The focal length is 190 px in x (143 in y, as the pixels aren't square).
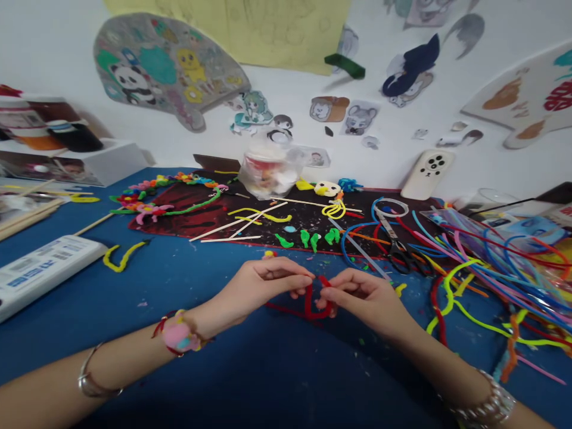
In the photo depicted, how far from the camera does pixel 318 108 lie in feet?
1.408

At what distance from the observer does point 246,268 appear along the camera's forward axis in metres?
0.217

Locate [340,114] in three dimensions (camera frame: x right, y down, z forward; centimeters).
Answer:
(12.4, -30.0, 43.3)

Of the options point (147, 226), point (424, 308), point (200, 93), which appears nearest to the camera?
point (424, 308)

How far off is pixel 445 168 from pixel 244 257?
1.880 ft

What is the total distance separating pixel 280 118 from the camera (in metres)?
0.457

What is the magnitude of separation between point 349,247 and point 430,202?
0.347 metres

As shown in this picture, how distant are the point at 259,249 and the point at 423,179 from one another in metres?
0.489

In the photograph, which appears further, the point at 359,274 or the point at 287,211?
the point at 287,211

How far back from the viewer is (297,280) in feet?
0.666

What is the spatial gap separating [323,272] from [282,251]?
0.087 metres

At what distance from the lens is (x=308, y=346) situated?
22.9 cm

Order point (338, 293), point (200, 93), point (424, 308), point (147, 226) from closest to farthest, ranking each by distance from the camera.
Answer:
point (338, 293)
point (424, 308)
point (147, 226)
point (200, 93)

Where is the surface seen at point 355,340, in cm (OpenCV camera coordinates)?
(9.1, 21.6, 23.3)

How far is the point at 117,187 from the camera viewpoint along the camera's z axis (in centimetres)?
53.2

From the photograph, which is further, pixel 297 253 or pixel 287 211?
pixel 287 211

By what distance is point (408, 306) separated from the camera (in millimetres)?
282

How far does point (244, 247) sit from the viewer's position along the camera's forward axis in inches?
13.56

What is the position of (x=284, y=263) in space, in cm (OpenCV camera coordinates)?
(-0.1, 7.7, 21.8)

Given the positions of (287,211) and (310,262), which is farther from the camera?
(287,211)

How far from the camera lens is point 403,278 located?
1.046ft

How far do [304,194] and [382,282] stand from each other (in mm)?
352

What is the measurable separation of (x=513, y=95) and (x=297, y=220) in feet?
1.742
